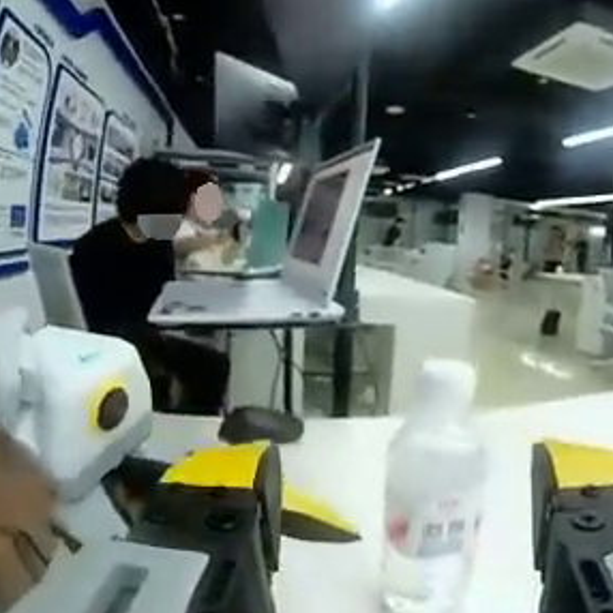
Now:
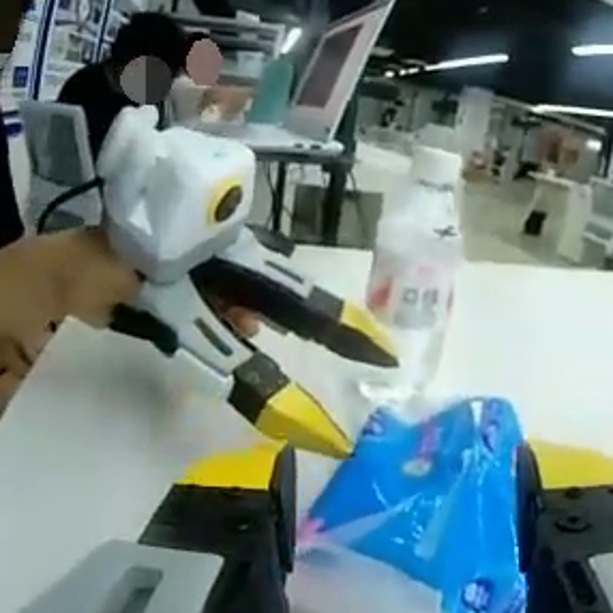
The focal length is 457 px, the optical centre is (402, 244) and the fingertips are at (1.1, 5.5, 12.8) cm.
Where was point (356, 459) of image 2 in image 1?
out of view
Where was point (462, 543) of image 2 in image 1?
out of view
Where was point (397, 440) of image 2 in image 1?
out of view
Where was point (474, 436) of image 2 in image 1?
out of view
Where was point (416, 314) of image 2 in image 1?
[442, 544]
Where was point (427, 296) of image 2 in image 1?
[452, 527]
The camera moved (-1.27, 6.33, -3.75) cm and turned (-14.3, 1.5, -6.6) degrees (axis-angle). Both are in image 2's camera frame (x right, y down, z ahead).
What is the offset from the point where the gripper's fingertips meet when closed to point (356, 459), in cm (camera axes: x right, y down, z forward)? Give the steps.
Same point in image 1: out of view, so can't triangulate
Depth ~ 20.8 cm
Right of the camera ~ -2.3 cm
Down from the camera ~ 10.7 cm
From the fingertips = (right, down, depth) - fingertips = (-2.3, 10.7, 20.8) - (1.1, 5.5, 12.8) = (-3.4, 5.2, 8.0) cm
Between the fingers? no
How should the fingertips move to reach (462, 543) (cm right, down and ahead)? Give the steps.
Same point in image 1: out of view, so can't triangulate
Depth ~ 14.6 cm
Right of the camera ~ 2.2 cm
Down from the camera ~ 11.4 cm
From the fingertips = (right, down, depth) - fingertips = (2.2, 11.4, 14.6) - (1.1, 5.5, 12.8) = (1.1, 5.9, 1.8) cm
Between the fingers? no
